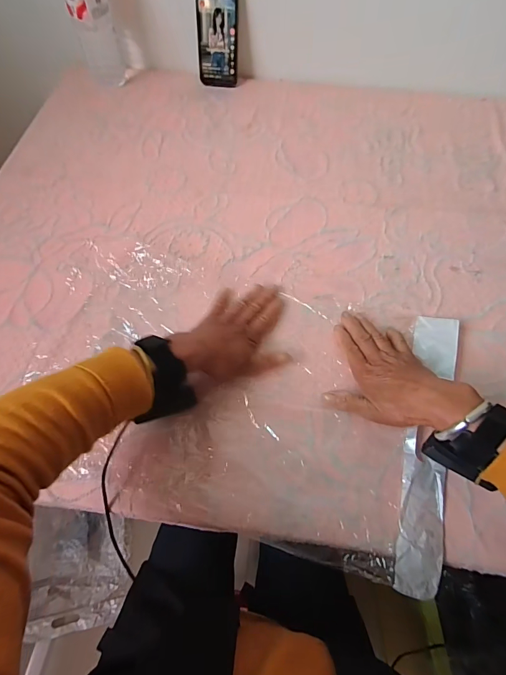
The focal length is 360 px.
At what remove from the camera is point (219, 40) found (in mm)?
658

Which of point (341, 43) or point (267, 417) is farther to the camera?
point (341, 43)

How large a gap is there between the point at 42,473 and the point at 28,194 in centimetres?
48.0

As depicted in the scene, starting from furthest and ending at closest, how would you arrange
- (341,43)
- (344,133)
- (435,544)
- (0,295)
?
1. (341,43)
2. (344,133)
3. (0,295)
4. (435,544)

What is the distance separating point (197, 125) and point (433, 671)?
95.0 centimetres

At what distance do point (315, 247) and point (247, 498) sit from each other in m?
0.351

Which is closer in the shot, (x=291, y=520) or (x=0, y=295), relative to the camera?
(x=291, y=520)

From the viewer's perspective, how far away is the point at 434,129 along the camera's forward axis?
2.139 feet

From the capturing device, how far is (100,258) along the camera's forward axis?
47.5 cm

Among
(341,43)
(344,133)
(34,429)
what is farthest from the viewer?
(341,43)

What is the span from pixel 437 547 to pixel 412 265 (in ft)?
1.153

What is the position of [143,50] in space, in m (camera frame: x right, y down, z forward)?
(-0.211, -0.550, 0.709)

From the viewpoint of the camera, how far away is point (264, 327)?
0.452 m

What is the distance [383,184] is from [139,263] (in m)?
0.405

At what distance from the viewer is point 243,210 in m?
0.558

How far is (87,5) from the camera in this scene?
59.0 centimetres

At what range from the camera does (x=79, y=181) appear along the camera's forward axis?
586mm

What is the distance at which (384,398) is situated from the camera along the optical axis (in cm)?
37.2

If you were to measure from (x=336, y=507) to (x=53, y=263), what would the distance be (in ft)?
1.572

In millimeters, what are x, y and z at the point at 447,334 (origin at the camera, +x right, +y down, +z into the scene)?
(237, -3, 440)

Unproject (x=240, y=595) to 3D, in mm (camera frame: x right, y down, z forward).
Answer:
(-21, 431, 584)

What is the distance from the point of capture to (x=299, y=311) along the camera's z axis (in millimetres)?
474

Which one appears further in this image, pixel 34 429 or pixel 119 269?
pixel 119 269
